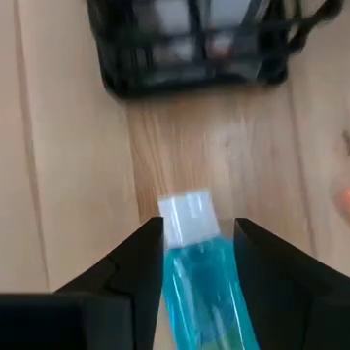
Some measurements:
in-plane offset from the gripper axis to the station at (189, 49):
Left: 0 cm, up: 6 cm
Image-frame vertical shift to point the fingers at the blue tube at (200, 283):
Down
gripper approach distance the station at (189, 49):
4 cm
